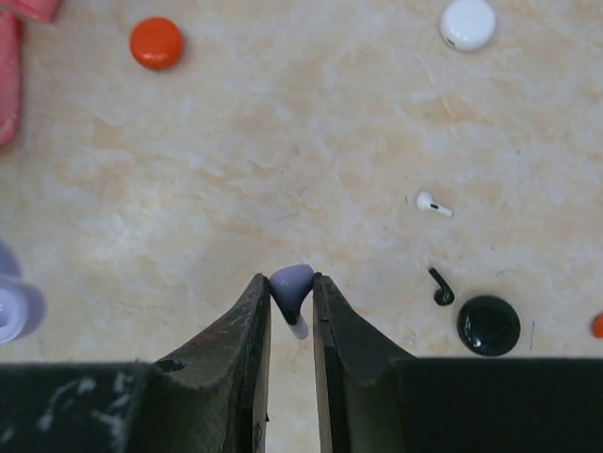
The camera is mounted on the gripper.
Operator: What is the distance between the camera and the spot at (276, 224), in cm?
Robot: Relative to the camera, the spot at (276, 224) sits at a depth of 37.1 cm.
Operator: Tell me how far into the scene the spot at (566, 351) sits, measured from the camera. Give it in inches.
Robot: The spot at (566, 351) sits 13.6 in from the camera.
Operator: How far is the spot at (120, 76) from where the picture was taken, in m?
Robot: The spot at (120, 76) sits 0.401 m from the camera.
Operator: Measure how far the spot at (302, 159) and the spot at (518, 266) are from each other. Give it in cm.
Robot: The 3D distance between the spot at (302, 159) and the spot at (518, 266) comes to 20.7 cm.
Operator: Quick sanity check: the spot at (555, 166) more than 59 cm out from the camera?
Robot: No.
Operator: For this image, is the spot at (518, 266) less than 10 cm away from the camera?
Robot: No.
